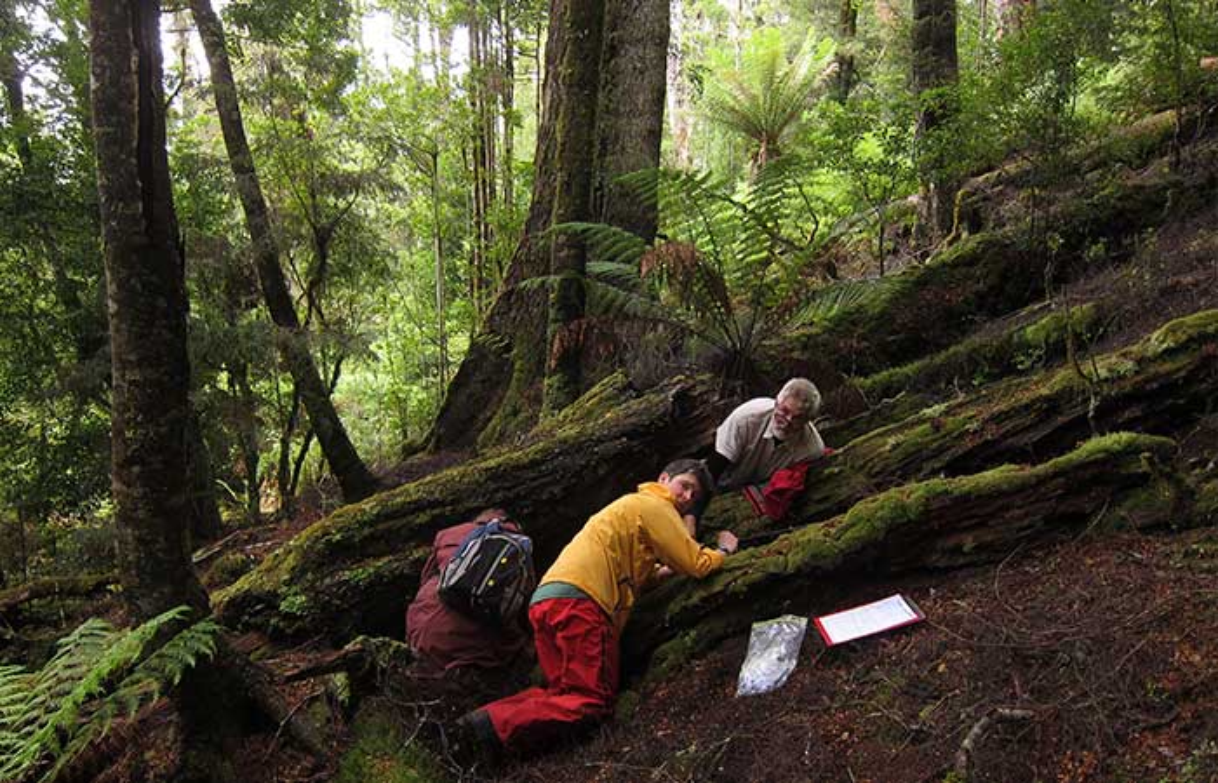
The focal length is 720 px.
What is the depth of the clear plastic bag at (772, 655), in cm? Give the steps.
Edge pixels: (783, 615), (762, 694)
Physical size: about 34.0 cm
Apparent size = sqrt((783 - 762)^2 + (694 - 615)^2) = 82 px
Depth = focal length * physical size / apparent size = 720 * 34.0 / 82 = 298.5 cm
